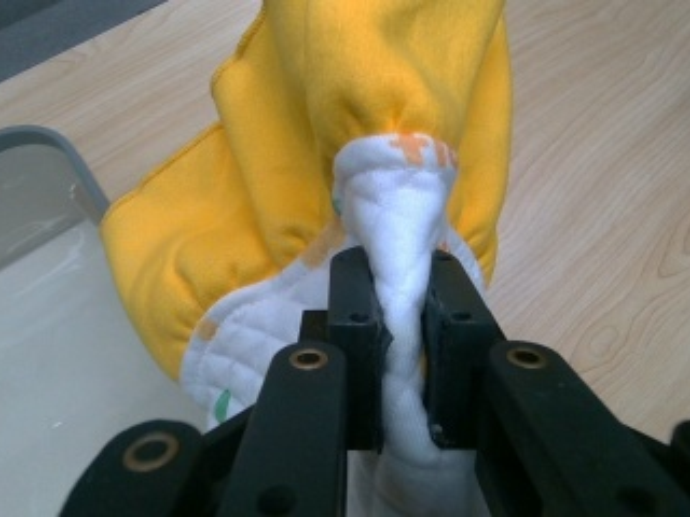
How far away does point (x=95, y=382) sit from the point where this was shot? Use a full sentence.

The camera sees point (x=95, y=382) at a depth of 28.4 cm.

How far away does point (x=123, y=48) sit from the point where this was shot? Use a full sentence.

The camera sees point (x=123, y=48) at a depth of 41.3 cm.

How far away does point (x=423, y=113) sit from the point where this was shot? Use a full sentence.

The camera sees point (x=423, y=113) at a depth of 9.7 cm.

How far away does point (x=626, y=29) sit from the point where this was shot? Use a full sentence.

The camera sees point (x=626, y=29) at a depth of 41.6 cm.

How far away does point (x=686, y=235) sit from the point where this was shot? Use a full sentence.

The camera sees point (x=686, y=235) at a depth of 32.6 cm.

How far away does point (x=111, y=121) sit from the point where this was shot? Use a full sentence.

The camera sees point (x=111, y=121) at a depth of 37.7 cm.

Along the viewing direction, how far away is point (x=615, y=197)? Use a full sentence.

Seen from the camera, point (x=615, y=197) lies at a depth of 34.0 cm.

